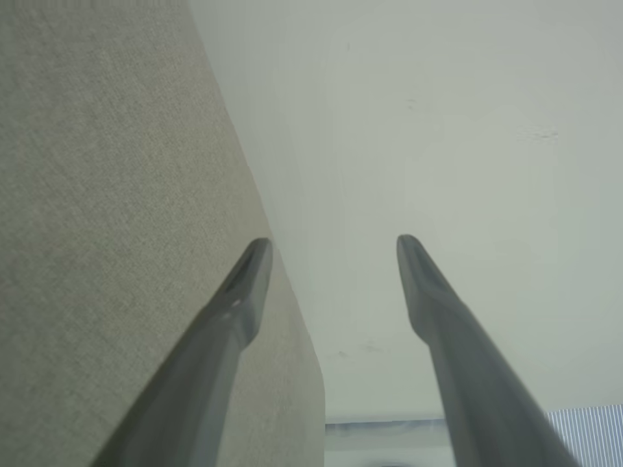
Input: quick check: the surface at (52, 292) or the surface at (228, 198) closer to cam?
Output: The nearer one is the surface at (52, 292).
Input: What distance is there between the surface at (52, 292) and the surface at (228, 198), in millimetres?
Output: About 188 mm apart.
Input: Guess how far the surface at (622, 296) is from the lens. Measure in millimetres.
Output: Its depth is about 751 mm.
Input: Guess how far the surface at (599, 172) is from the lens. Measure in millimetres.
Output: That's 557 mm.
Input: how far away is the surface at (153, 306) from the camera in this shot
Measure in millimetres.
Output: Approximately 211 mm.
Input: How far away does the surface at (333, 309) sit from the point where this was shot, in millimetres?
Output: 852 mm or so.
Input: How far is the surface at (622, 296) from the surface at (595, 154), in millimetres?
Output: I get 485 mm.
